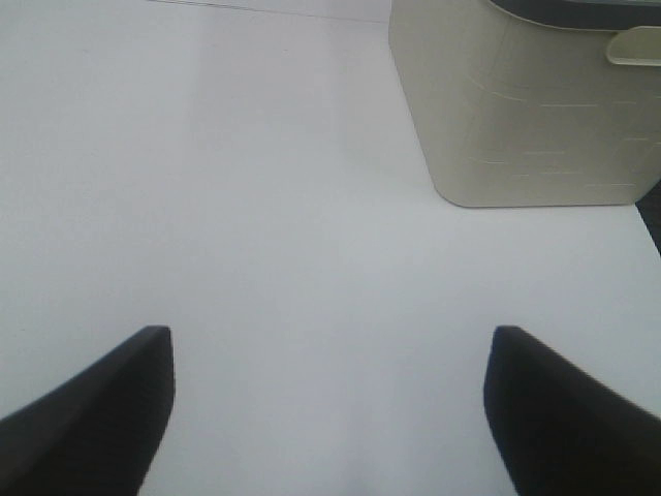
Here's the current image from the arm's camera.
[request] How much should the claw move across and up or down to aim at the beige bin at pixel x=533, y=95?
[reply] 15.5 cm right, then 2.8 cm up
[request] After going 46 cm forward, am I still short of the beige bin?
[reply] no
